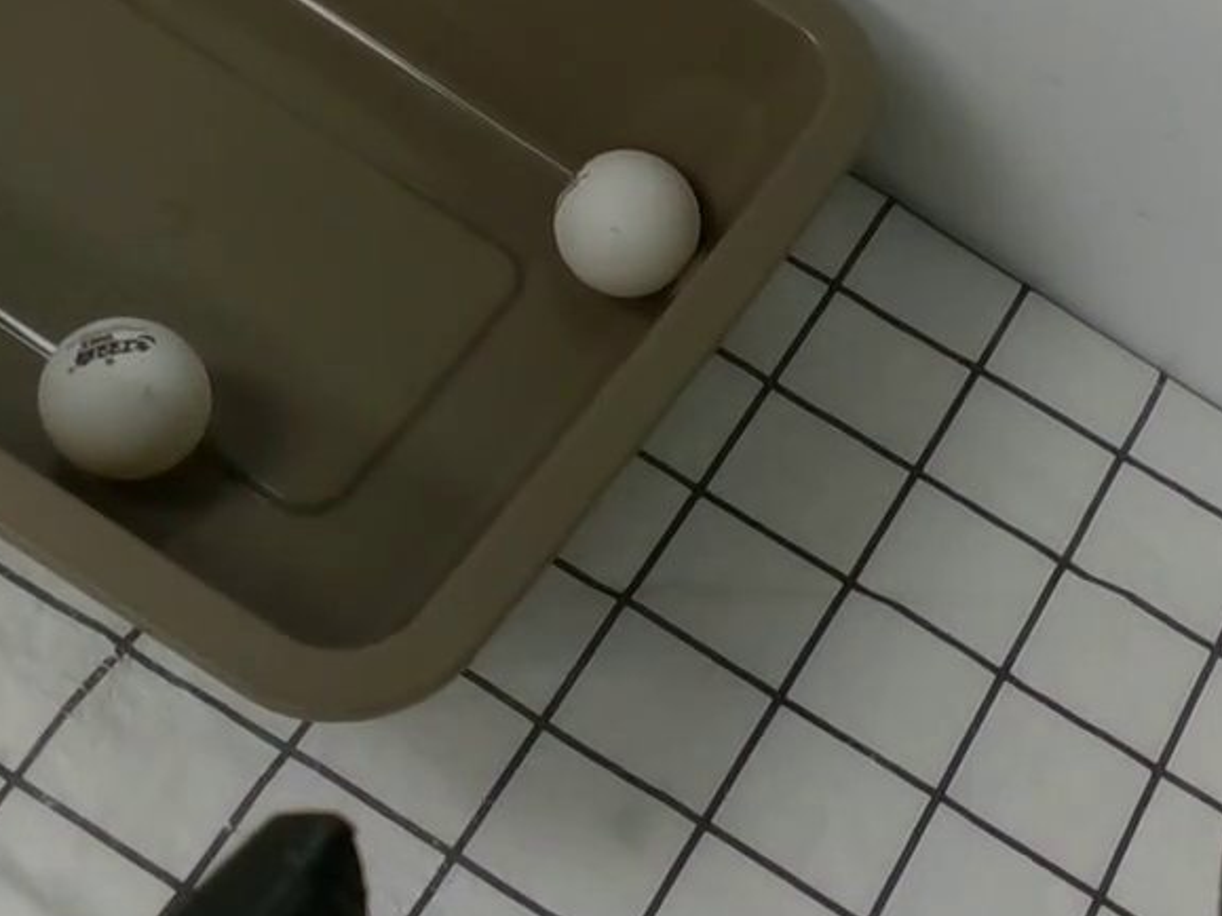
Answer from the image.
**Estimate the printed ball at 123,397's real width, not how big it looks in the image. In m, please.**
About 0.041 m, judging by the image.

